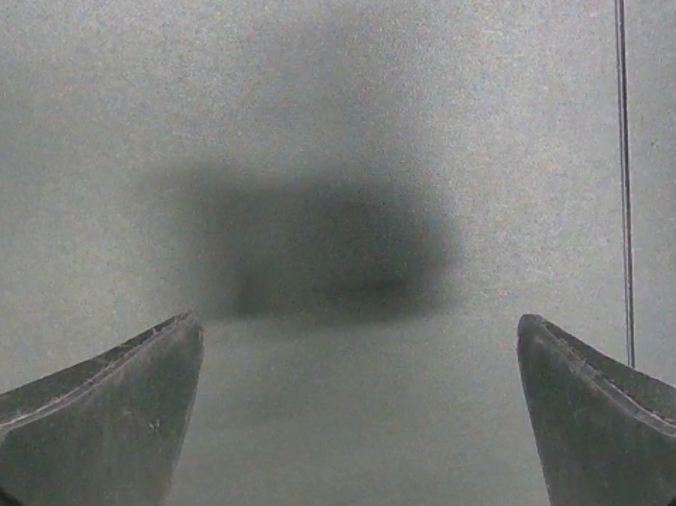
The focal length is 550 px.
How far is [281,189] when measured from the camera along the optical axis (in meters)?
0.169

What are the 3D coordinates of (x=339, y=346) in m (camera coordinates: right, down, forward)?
(0.001, 0.031, 0.187)

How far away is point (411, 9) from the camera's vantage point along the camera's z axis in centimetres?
15.4

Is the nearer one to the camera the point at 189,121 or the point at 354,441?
the point at 189,121

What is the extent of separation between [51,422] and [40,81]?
4.31 inches

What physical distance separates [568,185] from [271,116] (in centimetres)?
9.5

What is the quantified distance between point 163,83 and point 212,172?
0.028 m

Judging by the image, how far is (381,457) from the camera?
0.203 metres

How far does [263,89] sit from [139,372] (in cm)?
8.6

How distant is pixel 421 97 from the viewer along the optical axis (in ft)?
0.530

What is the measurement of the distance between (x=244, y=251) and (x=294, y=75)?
5.5 cm

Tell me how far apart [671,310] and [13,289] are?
219 mm

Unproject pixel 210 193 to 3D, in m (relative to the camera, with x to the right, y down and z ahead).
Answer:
(-0.038, -0.018, 0.169)

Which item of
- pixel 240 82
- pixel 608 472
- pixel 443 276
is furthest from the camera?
pixel 443 276

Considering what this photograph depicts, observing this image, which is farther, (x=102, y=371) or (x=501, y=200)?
(x=501, y=200)

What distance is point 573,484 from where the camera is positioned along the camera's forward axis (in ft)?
0.338

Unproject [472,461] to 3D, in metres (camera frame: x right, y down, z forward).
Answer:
(0.051, 0.079, 0.206)

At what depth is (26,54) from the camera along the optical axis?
155mm

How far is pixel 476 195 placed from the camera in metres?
0.171

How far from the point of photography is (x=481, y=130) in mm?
165

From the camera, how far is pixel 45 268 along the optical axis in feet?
0.575

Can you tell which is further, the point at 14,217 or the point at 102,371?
the point at 14,217

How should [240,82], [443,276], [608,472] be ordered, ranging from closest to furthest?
[608,472], [240,82], [443,276]
